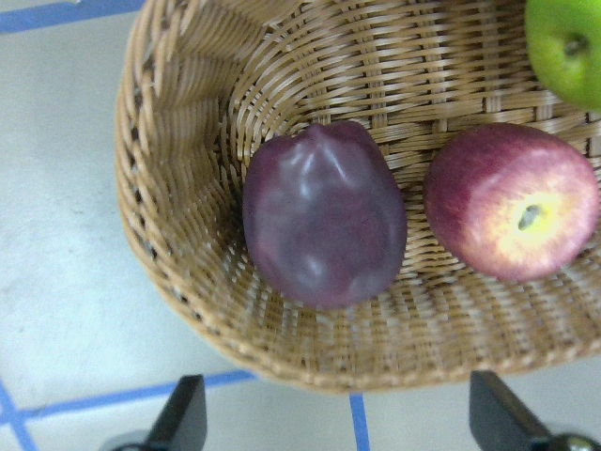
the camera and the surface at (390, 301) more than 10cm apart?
yes
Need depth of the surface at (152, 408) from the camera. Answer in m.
0.302
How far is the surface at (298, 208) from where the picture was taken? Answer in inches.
7.5
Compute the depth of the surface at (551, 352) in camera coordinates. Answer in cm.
23.9
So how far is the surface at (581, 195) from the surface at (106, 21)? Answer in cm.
24.5
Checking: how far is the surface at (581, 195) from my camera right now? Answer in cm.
19.5
